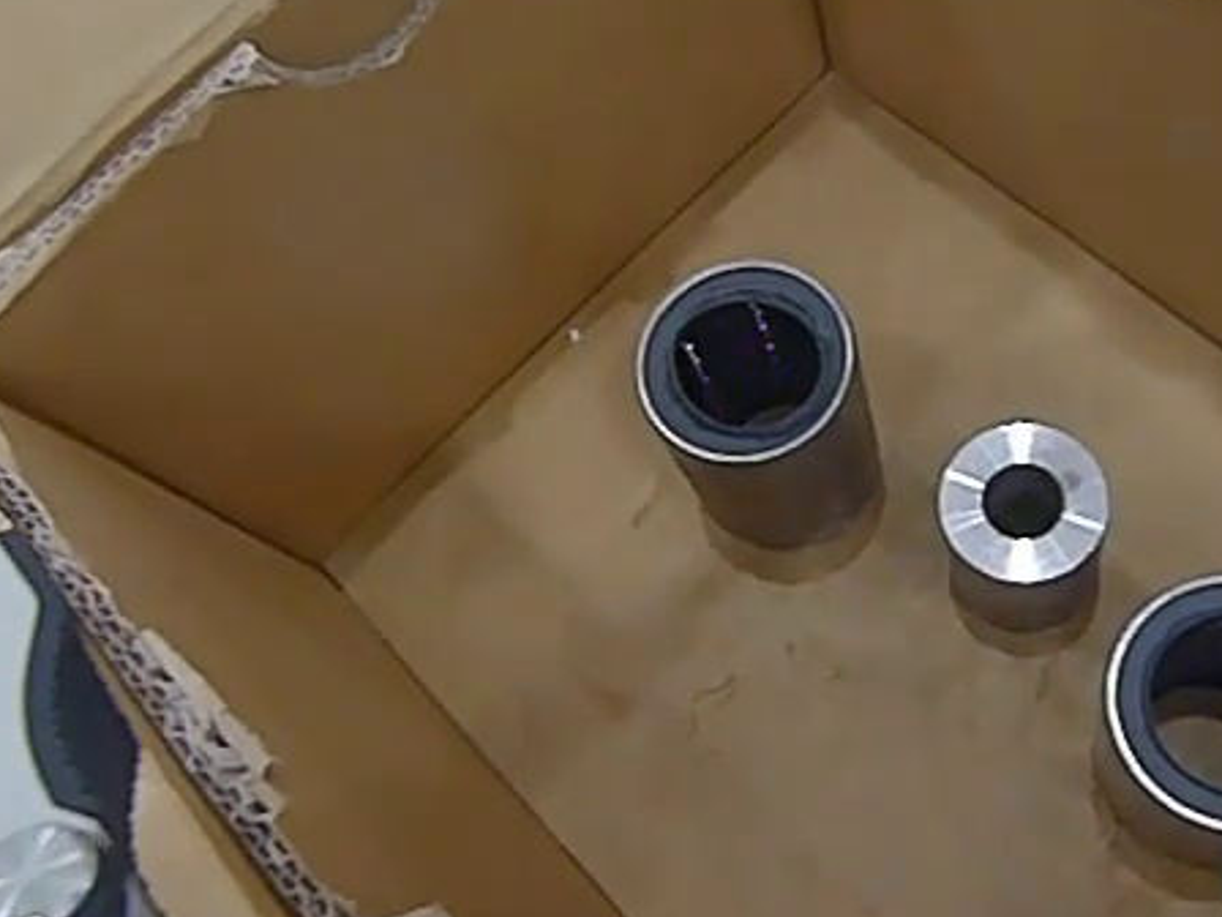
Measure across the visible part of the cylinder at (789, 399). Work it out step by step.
Physical size: about 4.7 cm
Edge pixels: (656, 431), (863, 383)
Apparent size = sqrt((863 - 656)^2 + (431 - 383)^2) = 212 px
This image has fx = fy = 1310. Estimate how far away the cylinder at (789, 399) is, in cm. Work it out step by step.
Depth = focal length * physical size / apparent size = 1310 * 4.7 / 212 = 29.0 cm
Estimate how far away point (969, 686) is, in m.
0.329
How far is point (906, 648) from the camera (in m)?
0.336
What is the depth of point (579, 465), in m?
0.374
